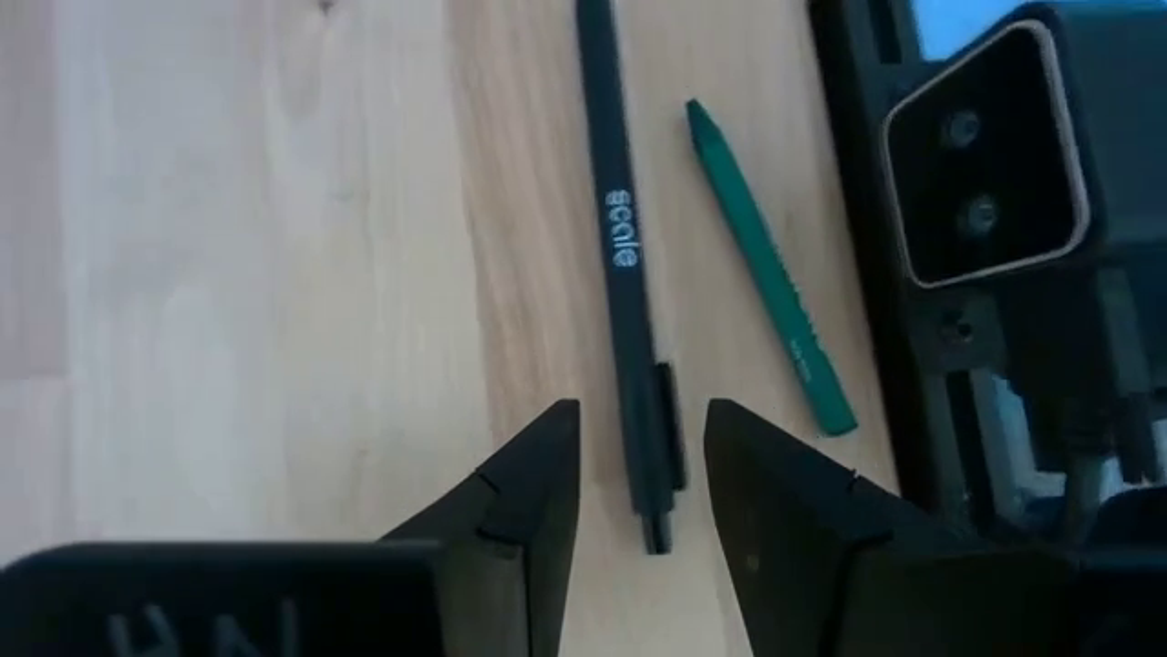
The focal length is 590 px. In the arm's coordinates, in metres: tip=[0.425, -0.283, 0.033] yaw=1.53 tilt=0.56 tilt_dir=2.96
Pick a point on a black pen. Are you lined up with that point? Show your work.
Black pen: at (653, 455)
Where the gripper would land: (622, 441)
Gap right in the image ≈ 0.007 m
Gap up in the image ≈ -0.003 m
Image right, in the arm's axes = (cos(yaw), sin(yaw)) = (cos(1.53), sin(1.53)) = (0.041, 0.999)
Image up, in the arm's axes = (-sin(yaw), cos(yaw)) = (-0.999, 0.041)
Move = gap right × image right + gap up × image up = 0.007 × (0.041, 0.999) + (-0.003) × (-0.999, 0.041) = (0.003, 0.007) m
Goal = tip + move = (0.425, -0.283) + (0.003, 0.007) = (0.428, -0.276) m
Distance to move = √(0.003² + 0.007²) = 0.008 m
Lined up (within 0.02 m)? 0.008 < 0.02, so yes
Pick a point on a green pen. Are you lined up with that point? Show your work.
Green pen: at (726, 181)
Where the gripper would land: (622, 441)
Gap right in the image ≈ 0.026 m
Gap up in the image ≈ 0.064 m
Image right, in the arm's axes = (cos(yaw), sin(yaw)) = (cos(1.53), sin(1.53)) = (0.041, 0.999)
Image up, in the arm's axes = (-sin(yaw), cos(yaw)) = (-0.999, 0.041)
Move = gap right × image right + gap up × image up = 0.026 × (0.041, 0.999) + 0.064 × (-0.999, 0.041) = (-0.063, 0.029) m
Goal = tip + move = (0.425, -0.283) + (-0.063, 0.029) = (0.362, -0.254) m
Distance to move = √((-0.063)² + 0.029²) = 0.069 m
Lined up (within 0.02 m)? 0.069 ≥ 0.02, so no
